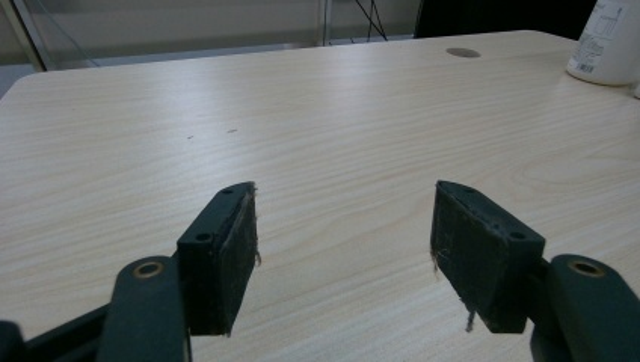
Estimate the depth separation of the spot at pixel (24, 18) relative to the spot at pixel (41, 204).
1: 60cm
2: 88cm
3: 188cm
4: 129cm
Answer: 2: 88cm
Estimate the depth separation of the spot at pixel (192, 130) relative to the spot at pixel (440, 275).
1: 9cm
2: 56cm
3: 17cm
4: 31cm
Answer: 1: 9cm
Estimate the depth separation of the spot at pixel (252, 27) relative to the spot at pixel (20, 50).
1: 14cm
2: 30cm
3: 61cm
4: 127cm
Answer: 2: 30cm
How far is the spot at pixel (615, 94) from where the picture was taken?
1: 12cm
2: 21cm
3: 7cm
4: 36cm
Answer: 4: 36cm
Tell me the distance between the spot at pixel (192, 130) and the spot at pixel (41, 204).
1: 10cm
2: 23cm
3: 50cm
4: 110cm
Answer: 1: 10cm
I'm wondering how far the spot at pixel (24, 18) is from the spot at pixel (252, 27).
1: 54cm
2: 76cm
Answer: 2: 76cm
